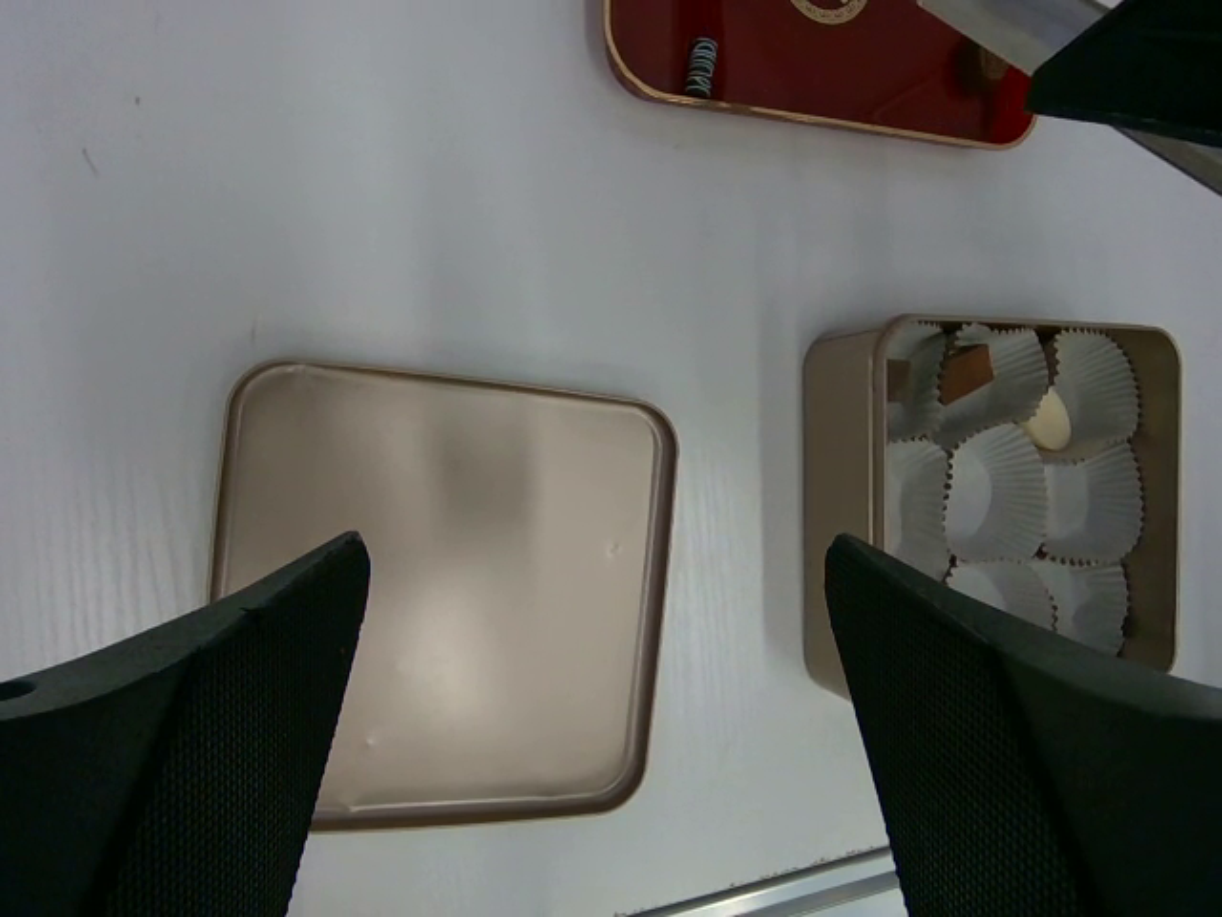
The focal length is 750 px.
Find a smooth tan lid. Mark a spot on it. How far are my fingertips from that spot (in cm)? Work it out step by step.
Where the fingertips would meet: pixel (595, 554), depth ~ 14.9 cm
Smooth tan lid: pixel (510, 507), depth ~ 32.5 cm
Ahead = object depth - fingertip depth = 32.5 - 14.9 = 17.6 cm
Right of the fingertips ~ -4.1 cm
Down from the fingertips ~ 0.1 cm
Distance = sqrt(ahead**2 + right**2 + down**2) = sqrt(17.6**2 + (-4.1)**2 + 0.1**2) = 18.1 cm
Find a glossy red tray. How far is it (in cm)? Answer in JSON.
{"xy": [863, 65], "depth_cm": 37.4}
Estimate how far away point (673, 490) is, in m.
0.348
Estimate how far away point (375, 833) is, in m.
0.310
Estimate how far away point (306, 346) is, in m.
0.297
